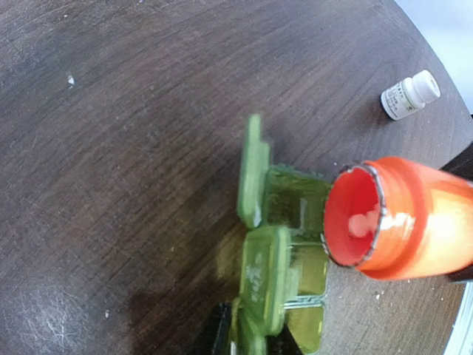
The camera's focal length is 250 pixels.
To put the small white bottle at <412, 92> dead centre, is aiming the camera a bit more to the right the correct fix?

Yes

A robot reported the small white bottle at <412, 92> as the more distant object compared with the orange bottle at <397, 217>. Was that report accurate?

Yes

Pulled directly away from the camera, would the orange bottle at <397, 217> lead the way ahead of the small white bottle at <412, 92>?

No

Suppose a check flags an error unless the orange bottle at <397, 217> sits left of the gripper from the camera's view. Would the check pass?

No

